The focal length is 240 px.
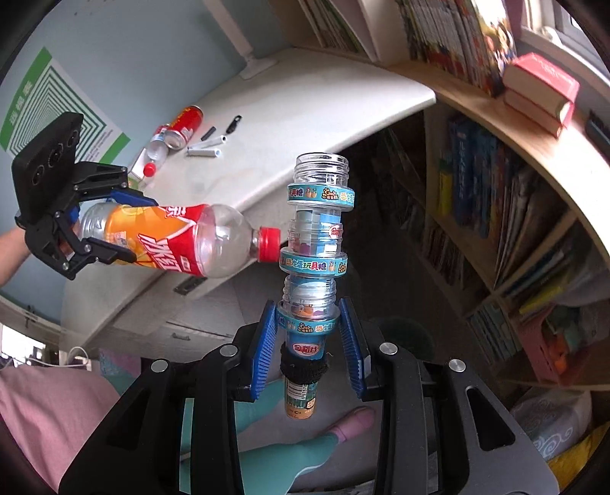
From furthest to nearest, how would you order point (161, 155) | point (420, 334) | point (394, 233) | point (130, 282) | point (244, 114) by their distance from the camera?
point (394, 233) → point (420, 334) → point (161, 155) → point (244, 114) → point (130, 282)

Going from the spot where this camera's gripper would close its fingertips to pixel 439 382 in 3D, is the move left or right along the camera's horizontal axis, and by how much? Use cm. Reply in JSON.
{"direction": "right", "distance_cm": 4.4}

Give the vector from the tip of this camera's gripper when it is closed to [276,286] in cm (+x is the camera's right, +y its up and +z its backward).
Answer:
(-15.1, -14.9, -97.9)

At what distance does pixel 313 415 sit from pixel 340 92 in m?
1.041

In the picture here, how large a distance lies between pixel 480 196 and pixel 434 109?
0.223 meters

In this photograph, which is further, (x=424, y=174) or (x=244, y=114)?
(x=424, y=174)

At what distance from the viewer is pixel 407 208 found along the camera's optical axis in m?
0.788

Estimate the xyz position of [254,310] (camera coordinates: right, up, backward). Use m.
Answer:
(-0.259, -0.310, -1.097)

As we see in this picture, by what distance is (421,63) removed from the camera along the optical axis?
0.296 meters

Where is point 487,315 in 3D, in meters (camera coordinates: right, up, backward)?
(0.552, -0.209, -0.533)

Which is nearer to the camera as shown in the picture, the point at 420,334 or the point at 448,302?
the point at 420,334

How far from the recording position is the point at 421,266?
883 mm

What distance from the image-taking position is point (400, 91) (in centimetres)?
26.6

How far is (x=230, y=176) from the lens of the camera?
1.005 feet

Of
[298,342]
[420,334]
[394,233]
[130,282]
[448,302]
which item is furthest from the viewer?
[394,233]

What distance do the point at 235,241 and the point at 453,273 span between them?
827 mm

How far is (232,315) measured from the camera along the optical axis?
3.358 ft

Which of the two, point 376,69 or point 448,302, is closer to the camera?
point 376,69

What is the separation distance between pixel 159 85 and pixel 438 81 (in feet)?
2.707

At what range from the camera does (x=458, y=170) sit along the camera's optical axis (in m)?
0.401

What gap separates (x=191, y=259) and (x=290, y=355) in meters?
0.104

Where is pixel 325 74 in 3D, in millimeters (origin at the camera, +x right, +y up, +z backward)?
(35, 342, -365)

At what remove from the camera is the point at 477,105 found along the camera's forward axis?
21.9 cm

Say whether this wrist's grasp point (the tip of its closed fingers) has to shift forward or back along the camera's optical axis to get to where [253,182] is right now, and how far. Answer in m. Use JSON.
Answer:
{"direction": "forward", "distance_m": 0.150}

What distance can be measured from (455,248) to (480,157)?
0.376 meters

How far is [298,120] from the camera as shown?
0.309 metres

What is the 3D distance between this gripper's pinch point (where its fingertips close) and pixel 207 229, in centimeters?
9.4
